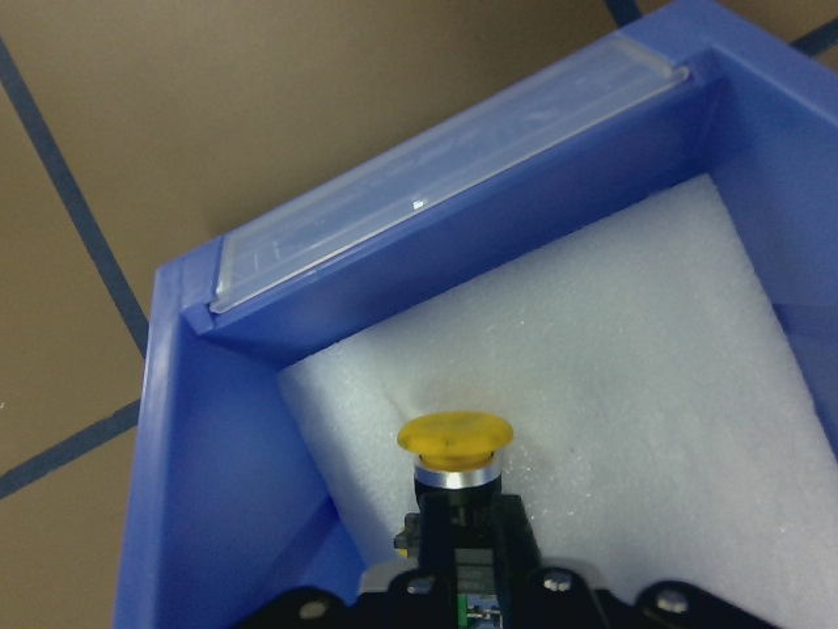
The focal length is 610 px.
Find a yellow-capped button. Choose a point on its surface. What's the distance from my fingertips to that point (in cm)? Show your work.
Where the fingertips would meet: at (469, 534), depth ≈ 16.0 cm
Yellow-capped button: at (458, 439), depth ≈ 19.0 cm
Ahead = object depth − fingertip depth = 19.0 − 16.0 = 3.0 cm
Right of the fingertips ≈ -0.1 cm
Down from the fingertips ≈ -1.9 cm
Distance = √(ahead² + right² + down²) = √(3.0² + (-0.1)² + (-1.9)²) = 3.6 cm
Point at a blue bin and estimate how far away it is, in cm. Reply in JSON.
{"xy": [688, 92], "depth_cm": 17.6}
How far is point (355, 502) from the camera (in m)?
0.23
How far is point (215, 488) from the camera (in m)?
0.18
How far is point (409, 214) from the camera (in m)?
0.19
